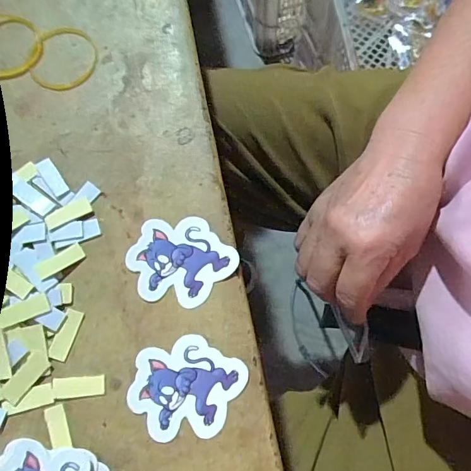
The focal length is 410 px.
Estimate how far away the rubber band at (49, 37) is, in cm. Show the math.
Edges: (30, 71), (94, 70)
Actual span ≈ 4.3 cm
Apparent span = sqrt((94 - 30)^2 + (71 - 70)^2) = 64 px
Depth = focal length * actual span / apparent span = 410 * 4.3 / 64 = 27.5 cm
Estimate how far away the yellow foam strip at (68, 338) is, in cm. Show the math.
Edges: (76, 310), (54, 360)
Actual span ≈ 3.1 cm
Apparent span = sqrt((76 - 54)^2 + (360 - 310)^2) = 55 px
Depth = focal length * actual span / apparent span = 410 * 3.1 / 55 = 23.1 cm
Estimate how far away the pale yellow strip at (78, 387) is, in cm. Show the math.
Edges: (52, 389), (105, 385)
Actual span ≈ 2.9 cm
Apparent span = sqrt((105 - 52)^2 + (389 - 385)^2) = 53 px
Depth = focal length * actual span / apparent span = 410 * 2.9 / 53 = 22.4 cm
